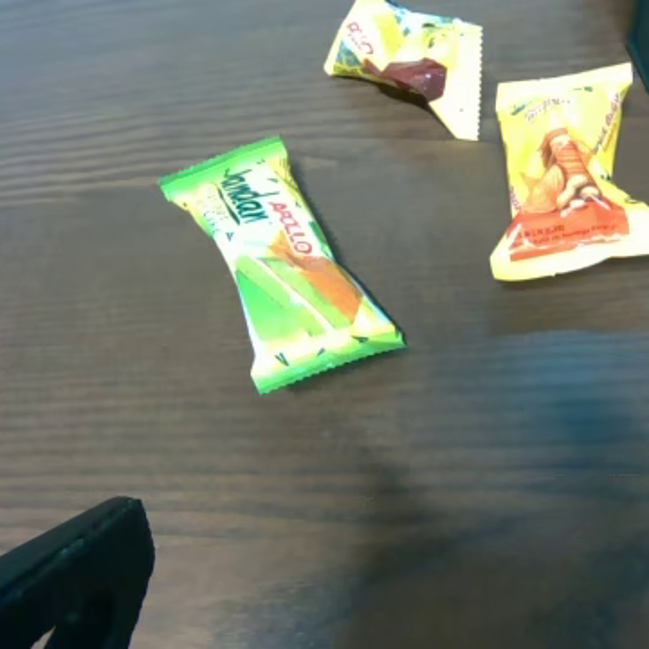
the green packet at pixel column 319, row 325 horizontal side vs hand - left
depth of the green packet at pixel column 319, row 325 - 212 mm
the crinkly yellow snack packet at pixel column 411, row 51 axial distance ahead of gripper - 249 mm
the crinkly yellow snack packet at pixel column 411, row 51 height off gripper centerline, wrist view - 67 mm up
